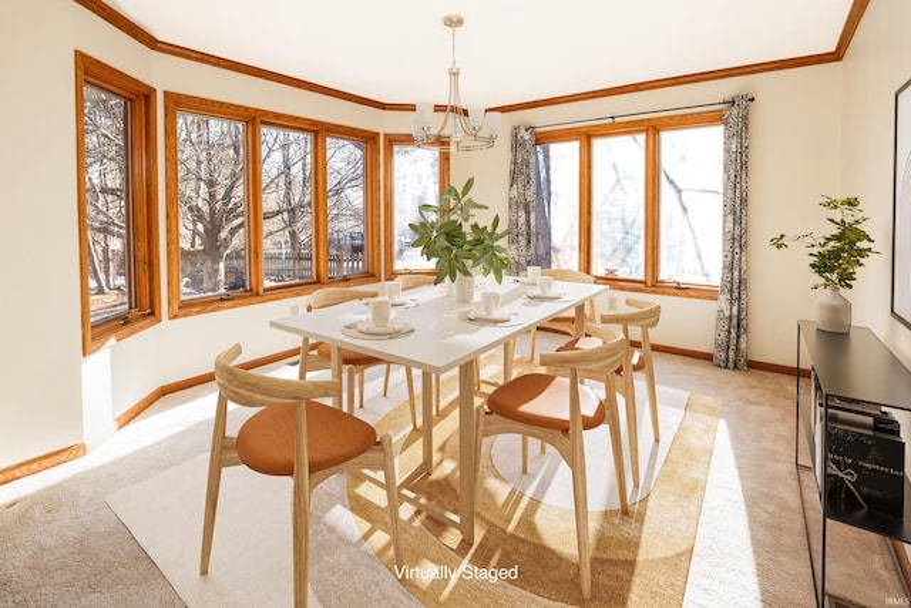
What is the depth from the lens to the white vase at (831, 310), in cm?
234.4
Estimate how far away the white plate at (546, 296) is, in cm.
274.1
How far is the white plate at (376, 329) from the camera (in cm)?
199.6
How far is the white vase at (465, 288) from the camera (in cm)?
263.7
